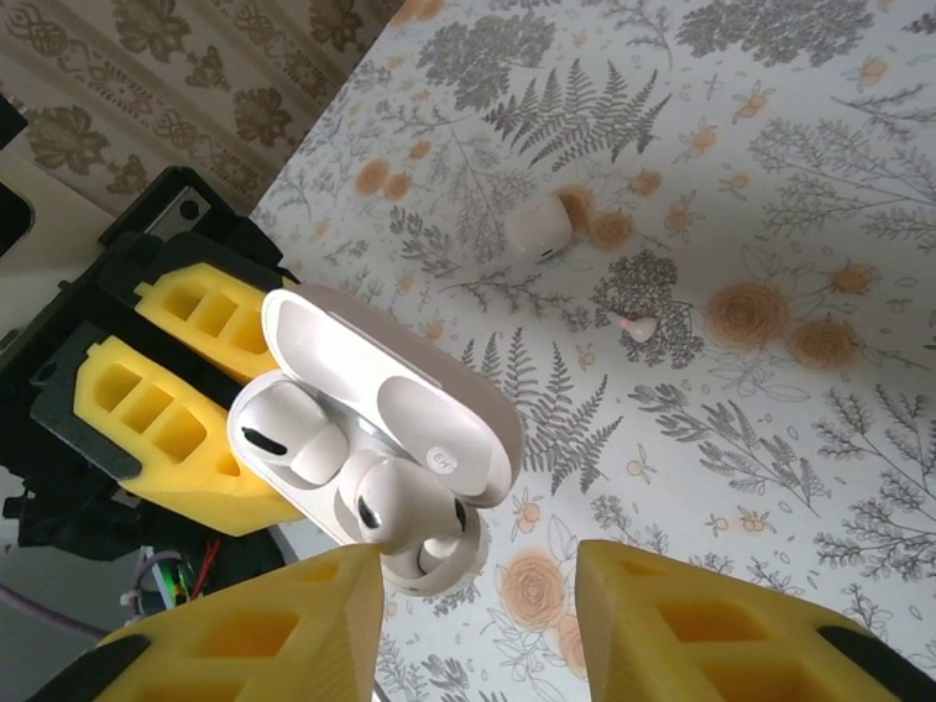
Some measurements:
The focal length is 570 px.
Find the distance between the floral table cover at pixel (733, 149) and the camera. Answer in inches.
Answer:
14.0
How much does the earbud at pixel (284, 424) measure along its longest side in inches?
Answer:
0.8
Can I get the width of the earbud at pixel (284, 424) in inches?
Answer:
0.5
